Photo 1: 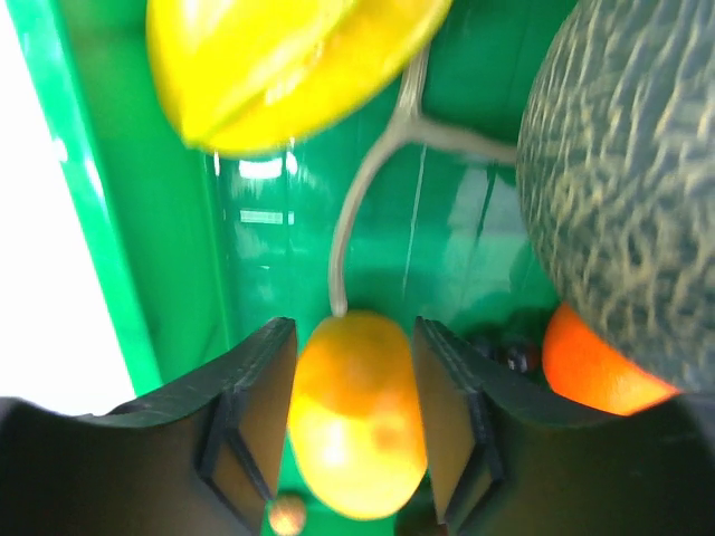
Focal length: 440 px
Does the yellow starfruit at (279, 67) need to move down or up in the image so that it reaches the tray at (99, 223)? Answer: Down.
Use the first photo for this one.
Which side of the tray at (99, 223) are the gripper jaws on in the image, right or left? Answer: Right.
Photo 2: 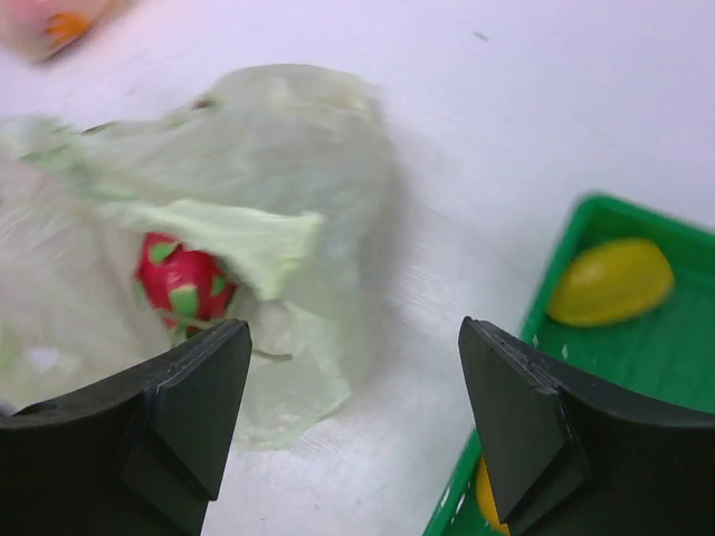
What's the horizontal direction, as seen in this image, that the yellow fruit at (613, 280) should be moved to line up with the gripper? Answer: Left.
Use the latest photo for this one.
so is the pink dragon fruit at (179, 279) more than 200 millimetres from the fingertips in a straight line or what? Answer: Yes.
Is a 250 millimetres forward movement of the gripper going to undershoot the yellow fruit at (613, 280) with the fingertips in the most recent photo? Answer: No.
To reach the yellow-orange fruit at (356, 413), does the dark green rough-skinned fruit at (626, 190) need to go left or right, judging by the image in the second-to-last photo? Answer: Left.
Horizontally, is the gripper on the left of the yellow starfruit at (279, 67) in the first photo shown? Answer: No.
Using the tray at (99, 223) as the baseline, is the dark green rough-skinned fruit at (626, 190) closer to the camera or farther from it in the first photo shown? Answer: Closer.
